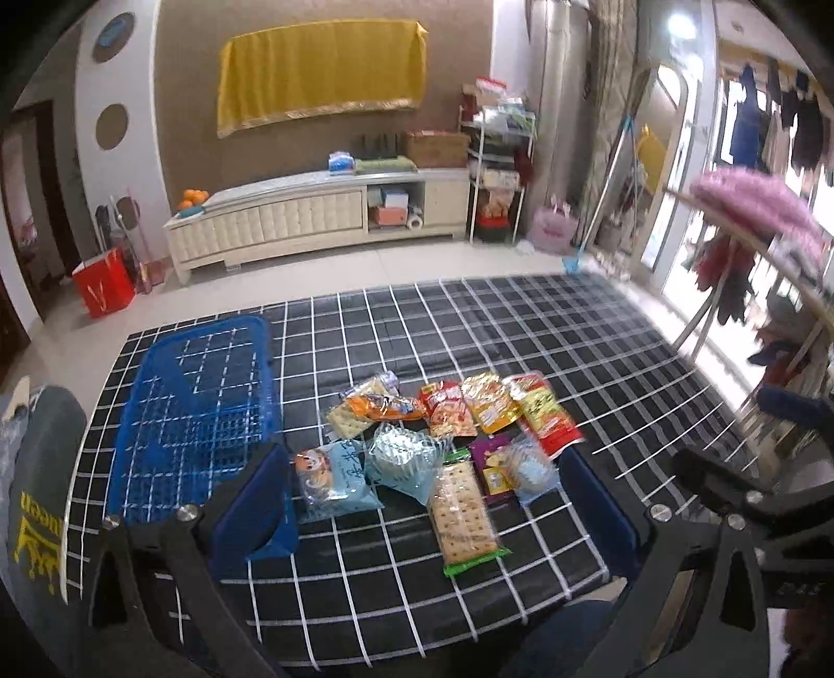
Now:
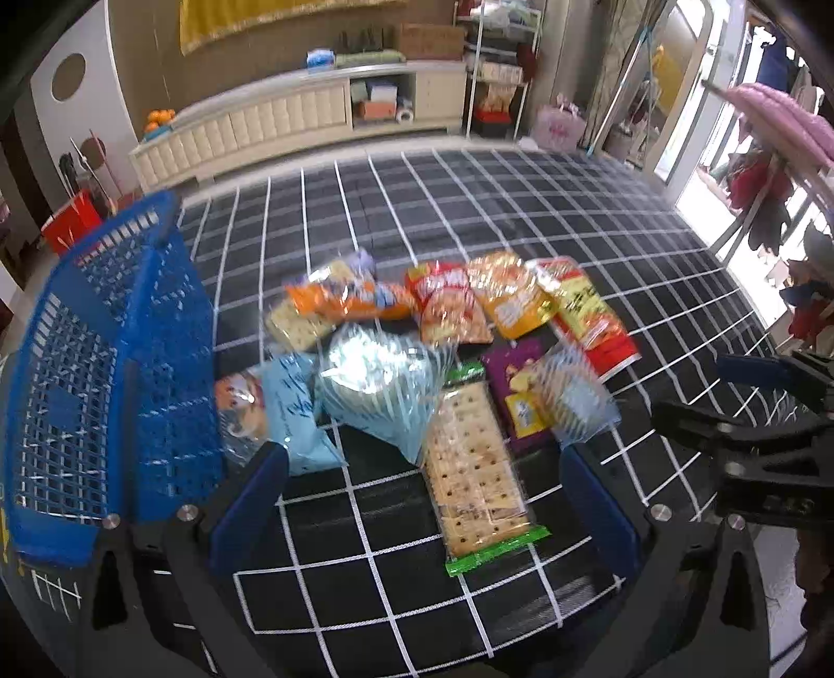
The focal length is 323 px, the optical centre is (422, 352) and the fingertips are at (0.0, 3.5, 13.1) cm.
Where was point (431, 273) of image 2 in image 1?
[437, 389]
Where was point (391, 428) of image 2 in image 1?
[412, 486]
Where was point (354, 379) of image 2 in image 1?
[390, 456]
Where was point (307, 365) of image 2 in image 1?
[359, 446]
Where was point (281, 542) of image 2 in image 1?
[334, 558]
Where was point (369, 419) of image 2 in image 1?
[398, 480]
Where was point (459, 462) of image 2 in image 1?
[452, 507]
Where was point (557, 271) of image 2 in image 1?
[525, 385]
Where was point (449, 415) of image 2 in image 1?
[446, 480]
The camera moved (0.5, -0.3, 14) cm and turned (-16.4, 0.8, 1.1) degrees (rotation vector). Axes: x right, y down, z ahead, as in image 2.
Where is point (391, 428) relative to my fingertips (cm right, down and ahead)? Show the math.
Match in image 1: (412, 486)
Lens distortion: too large to triangulate
Depth ≈ 19.4 cm
Right of the camera = (x − centre x) × depth ÷ focal length = (391 − 422) × 19.4 ÷ 323 = -1.9 cm
Down from the camera = (y − centre y) × depth ÷ focal length = (428 − 352) × 19.4 ÷ 323 = 4.6 cm
Offset = (right, down, depth) − fingertips = (-1.9, 4.6, 19.4) − (0.0, 3.5, 13.1) = (-1.9, 1.1, 6.3) cm
Is that point where the fingertips would close? no
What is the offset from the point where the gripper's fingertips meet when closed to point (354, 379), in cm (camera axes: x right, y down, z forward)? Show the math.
Match in image 1: (390, 456)
Lens distortion: small
Without the rotation = (390, 456) rotated by (16.4, -0.8, -1.1) degrees = (388, 361)
Parallax in x = 388 − 354 = 34 px
Pixels from centre = 388 − 422 = -34 px
Depth = (focal length × move right − pixels from centre × move ahead) ÷ parallax = (323 × 0.5 − (-34) × 14) ÷ 34 = (161.5 − (-476)) ÷ 34 = 637.5 ÷ 34 = 18.8 cm
Right of the camera = (x − centre x) × depth ÷ focal length = (354 − 422) × 18.8 ÷ 323 = -4.0 cm
Down from the camera = (y − centre y) × depth ÷ focal length = (379 − 352) × 18.8 ÷ 323 = 1.6 cm
Offset = (right, down, depth) − fingertips = (-4.0, 1.6, 18.8) − (0.0, 3.5, 13.1) = (-4.0, -1.9, 5.7) cm
Is that point where the fingertips would close? no
